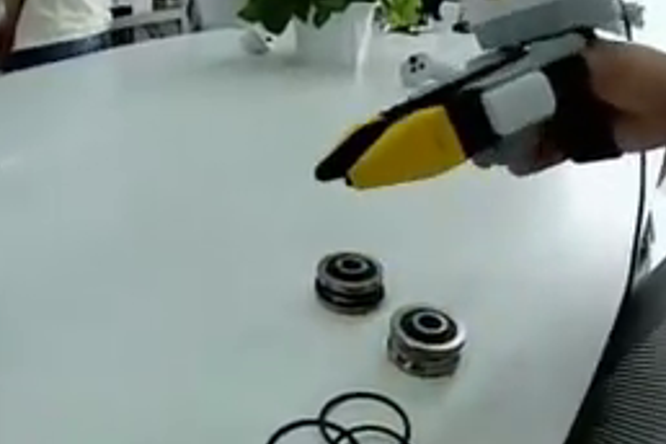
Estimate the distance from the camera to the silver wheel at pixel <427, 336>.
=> 28.3 centimeters.
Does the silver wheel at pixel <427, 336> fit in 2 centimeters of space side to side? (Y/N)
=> N.
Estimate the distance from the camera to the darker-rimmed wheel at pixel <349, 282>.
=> 32.1 centimeters.
